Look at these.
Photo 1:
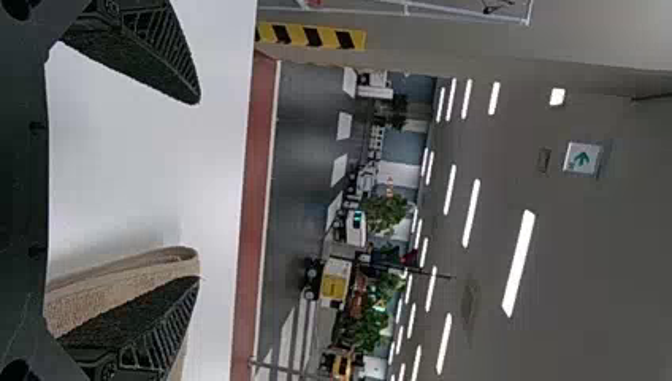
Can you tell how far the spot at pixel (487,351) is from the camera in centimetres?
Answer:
453 cm from the camera.
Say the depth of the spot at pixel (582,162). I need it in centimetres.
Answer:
Approximately 268 cm.
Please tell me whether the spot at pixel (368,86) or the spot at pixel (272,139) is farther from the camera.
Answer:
That would be the spot at pixel (368,86).
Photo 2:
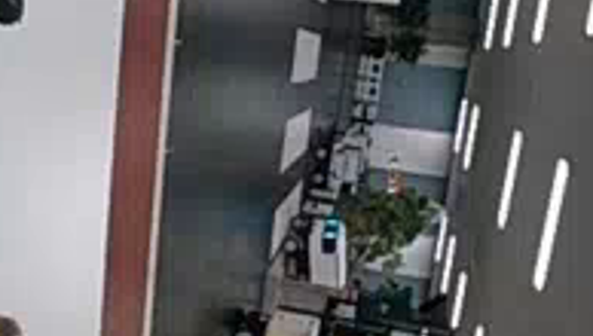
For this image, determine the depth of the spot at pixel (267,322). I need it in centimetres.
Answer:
The camera is 564 cm from the spot at pixel (267,322).
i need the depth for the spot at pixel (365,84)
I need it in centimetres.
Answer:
1361 cm from the camera.
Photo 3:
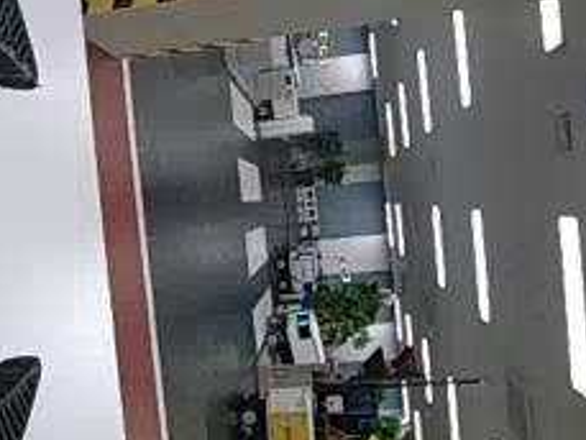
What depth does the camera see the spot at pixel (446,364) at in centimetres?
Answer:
It's about 920 cm away.
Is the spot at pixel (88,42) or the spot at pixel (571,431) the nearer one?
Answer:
Looks like the spot at pixel (88,42).
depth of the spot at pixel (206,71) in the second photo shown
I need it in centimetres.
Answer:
It's 381 cm away.
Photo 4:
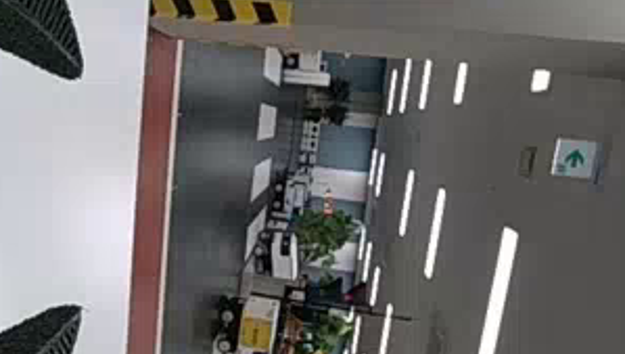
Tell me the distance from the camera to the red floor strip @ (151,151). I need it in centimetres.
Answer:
Roughly 283 cm.
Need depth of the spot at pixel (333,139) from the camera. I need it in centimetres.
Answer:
Approximately 1381 cm.
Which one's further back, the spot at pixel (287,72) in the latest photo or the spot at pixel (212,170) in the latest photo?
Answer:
I think the spot at pixel (287,72) in the latest photo.
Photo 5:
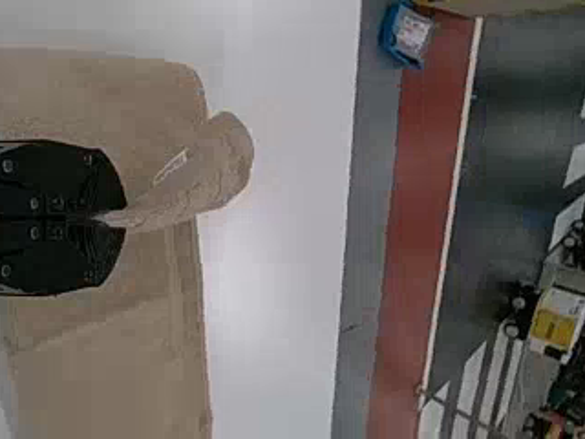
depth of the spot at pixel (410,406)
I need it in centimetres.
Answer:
I'd say 342 cm.
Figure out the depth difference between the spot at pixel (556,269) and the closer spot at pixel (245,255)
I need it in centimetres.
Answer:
The gap is 542 cm.
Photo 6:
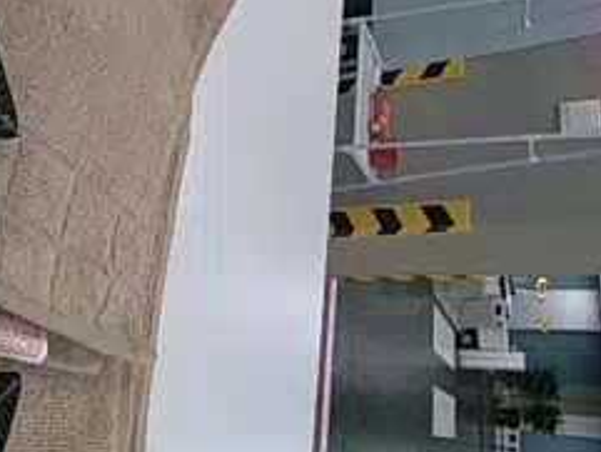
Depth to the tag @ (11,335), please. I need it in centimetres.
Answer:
Around 17 cm.
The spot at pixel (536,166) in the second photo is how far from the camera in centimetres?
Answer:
Looks like 737 cm.
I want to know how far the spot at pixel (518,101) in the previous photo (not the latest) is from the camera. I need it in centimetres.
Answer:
364 cm from the camera.
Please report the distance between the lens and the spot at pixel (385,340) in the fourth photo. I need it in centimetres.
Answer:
Its depth is about 839 cm.
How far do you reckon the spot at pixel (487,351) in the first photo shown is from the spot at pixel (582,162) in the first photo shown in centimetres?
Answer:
Looks like 301 cm.
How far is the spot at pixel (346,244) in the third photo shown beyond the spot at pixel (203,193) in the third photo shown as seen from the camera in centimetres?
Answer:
by 639 cm
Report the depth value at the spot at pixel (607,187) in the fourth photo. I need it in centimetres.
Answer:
It's about 289 cm away.
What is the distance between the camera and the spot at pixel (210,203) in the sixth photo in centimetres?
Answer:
It's about 34 cm away.
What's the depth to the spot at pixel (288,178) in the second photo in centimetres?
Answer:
728 cm or so.
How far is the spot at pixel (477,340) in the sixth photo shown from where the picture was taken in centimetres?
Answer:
About 885 cm from the camera.
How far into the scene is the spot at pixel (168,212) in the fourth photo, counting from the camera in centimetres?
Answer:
Approximately 324 cm.
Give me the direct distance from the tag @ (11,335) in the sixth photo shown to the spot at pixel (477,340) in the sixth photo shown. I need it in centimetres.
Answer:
I'd say 930 cm.
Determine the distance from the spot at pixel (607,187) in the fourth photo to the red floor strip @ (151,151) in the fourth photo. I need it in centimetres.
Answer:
~279 cm
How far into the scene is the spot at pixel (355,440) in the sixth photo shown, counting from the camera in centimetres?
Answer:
352 cm, roughly.
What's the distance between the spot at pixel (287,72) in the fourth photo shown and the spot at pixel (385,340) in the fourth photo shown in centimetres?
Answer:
Around 539 cm.
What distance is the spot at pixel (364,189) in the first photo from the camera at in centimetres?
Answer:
Roughly 966 cm.
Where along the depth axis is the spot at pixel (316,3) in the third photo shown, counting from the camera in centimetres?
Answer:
The spot at pixel (316,3) in the third photo shown sits about 246 cm away.
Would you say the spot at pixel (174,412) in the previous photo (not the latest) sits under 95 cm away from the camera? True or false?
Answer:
true
